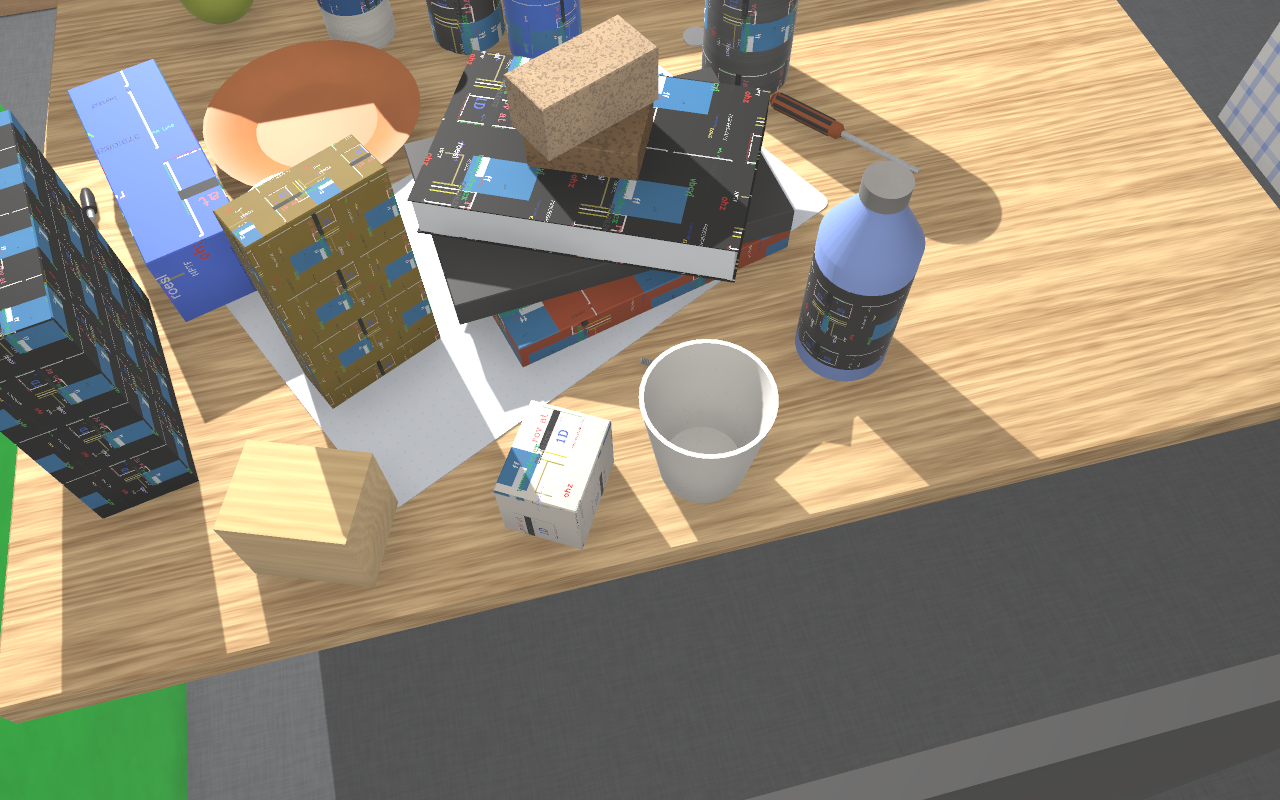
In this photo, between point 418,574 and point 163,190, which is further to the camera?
point 163,190

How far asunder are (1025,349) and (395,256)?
44.4 centimetres

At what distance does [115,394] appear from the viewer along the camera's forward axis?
556 mm

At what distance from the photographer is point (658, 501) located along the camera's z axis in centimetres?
64.4

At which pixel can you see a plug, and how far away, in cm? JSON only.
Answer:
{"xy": [88, 203], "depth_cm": 77.0}

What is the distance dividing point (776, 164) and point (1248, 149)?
1.369m

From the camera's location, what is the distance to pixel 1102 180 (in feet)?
2.577

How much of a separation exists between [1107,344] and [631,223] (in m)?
0.355

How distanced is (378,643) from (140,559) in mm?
709

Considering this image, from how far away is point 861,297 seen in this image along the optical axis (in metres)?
0.607

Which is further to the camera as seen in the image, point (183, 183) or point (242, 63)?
point (242, 63)

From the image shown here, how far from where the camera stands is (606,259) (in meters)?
0.686

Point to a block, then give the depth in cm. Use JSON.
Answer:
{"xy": [308, 513], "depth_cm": 56.4}

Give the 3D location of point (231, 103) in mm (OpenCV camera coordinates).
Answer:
(-344, -250, 822)

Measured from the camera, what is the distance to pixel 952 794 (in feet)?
1.528

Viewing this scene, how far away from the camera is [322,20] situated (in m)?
0.896

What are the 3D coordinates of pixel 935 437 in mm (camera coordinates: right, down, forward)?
(202, 26, 666)

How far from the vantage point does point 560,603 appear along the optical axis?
52.18 inches

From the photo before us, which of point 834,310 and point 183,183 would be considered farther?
point 183,183
